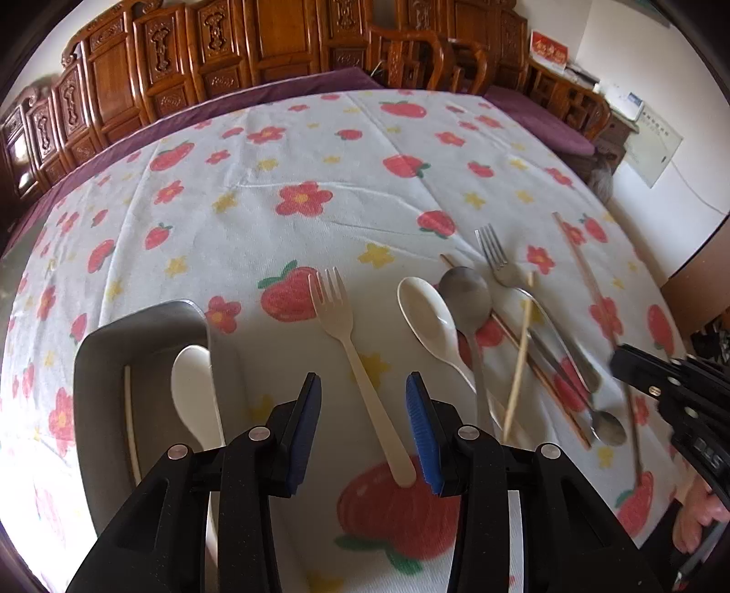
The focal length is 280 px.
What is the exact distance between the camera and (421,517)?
13.8 centimetres

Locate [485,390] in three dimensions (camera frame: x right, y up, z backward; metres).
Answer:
(0.085, -0.056, -0.178)

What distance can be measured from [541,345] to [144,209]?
1.483 ft

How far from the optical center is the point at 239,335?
0.19 m

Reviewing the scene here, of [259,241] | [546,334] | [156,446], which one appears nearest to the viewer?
[156,446]

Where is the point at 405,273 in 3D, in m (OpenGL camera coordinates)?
(0.032, 0.029, -0.220)

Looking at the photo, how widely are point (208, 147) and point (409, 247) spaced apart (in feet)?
1.10

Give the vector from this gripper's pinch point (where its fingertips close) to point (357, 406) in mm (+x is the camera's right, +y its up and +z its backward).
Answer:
(-4, -26, -41)

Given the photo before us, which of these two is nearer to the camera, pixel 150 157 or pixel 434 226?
pixel 434 226

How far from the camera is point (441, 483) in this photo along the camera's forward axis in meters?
0.06

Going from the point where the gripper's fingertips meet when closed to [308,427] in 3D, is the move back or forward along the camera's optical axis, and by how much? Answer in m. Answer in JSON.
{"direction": "back", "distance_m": 0.034}

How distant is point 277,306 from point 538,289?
22.5 cm

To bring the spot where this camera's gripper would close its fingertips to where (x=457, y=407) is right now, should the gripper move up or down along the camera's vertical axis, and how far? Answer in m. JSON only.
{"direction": "down", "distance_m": 0.030}

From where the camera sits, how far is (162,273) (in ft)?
0.69

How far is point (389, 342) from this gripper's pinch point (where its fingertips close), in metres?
0.07

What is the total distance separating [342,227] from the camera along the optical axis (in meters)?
0.24

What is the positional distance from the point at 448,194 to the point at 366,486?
0.28m

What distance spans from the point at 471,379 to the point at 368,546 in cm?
13.2

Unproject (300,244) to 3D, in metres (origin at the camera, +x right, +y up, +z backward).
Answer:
(-0.054, 0.056, -0.229)

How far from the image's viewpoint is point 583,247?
25.5 cm

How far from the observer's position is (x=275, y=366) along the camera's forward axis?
7.09 inches

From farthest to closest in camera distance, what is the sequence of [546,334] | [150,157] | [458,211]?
[150,157] → [458,211] → [546,334]

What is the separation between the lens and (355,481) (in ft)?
0.49

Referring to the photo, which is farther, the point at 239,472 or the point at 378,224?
the point at 378,224

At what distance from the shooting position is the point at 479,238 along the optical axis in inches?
9.56

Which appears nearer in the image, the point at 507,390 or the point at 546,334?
the point at 507,390

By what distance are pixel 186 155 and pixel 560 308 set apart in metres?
0.51
